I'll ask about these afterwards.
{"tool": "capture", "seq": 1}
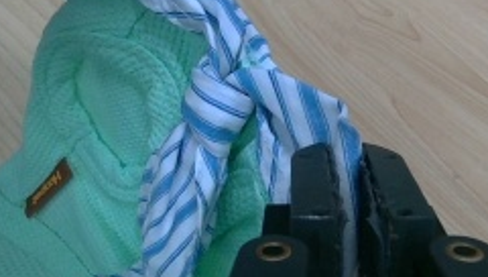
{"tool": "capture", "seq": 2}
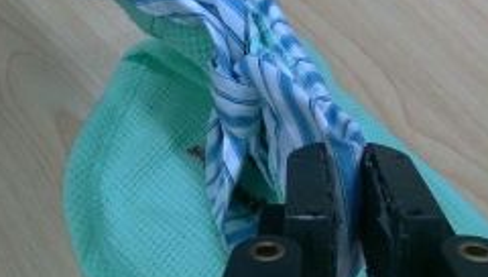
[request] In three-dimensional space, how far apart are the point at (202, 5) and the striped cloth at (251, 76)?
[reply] 2.4 cm
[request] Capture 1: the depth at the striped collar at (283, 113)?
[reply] 9.5 cm
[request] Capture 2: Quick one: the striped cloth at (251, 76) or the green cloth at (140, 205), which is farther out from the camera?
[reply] The green cloth
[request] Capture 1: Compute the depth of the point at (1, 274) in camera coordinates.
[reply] 21.2 cm
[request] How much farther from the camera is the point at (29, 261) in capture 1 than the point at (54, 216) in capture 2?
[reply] 2.8 cm
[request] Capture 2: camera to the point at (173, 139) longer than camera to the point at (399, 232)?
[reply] Yes
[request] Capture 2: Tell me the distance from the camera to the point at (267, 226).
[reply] 7.5 cm
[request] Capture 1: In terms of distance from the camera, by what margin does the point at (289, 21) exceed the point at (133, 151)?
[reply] 13.5 cm
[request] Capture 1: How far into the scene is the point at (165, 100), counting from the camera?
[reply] 13.0 cm
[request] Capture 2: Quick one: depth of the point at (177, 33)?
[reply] 12.6 cm
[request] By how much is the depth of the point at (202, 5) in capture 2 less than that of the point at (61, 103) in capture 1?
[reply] 4.3 cm
